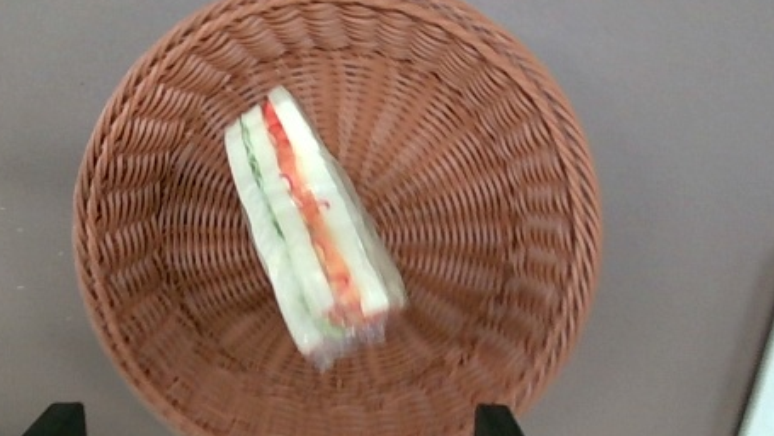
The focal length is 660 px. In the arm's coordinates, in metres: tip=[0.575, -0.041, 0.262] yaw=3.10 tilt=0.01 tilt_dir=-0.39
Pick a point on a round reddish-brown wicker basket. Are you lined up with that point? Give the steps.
Round reddish-brown wicker basket: pixel (441, 212)
Where the gripper would land: (309, 265)
Gap right in the image ≈ 0.076 m
Gap up in the image ≈ 0.007 m
Image right, in the arm's axes = (cos(yaw), sin(yaw)) = (cos(3.10), sin(3.10)) = (-0.999, 0.042)
Image up, in the arm's axes = (-sin(yaw), cos(yaw)) = (-0.042, -0.999)
Move = gap right × image right + gap up × image up = 0.076 × (-0.999, 0.042) + 0.007 × (-0.042, -0.999) = (-0.076, -0.004) m
Goal = tip + move = (0.575, -0.041) + (-0.076, -0.004) = (0.499, -0.045) m
Distance to move = √((-0.076)² + (-0.004)²) = 0.076 m
Lined up (within 0.02 m)? 0.076 ≥ 0.02, so no
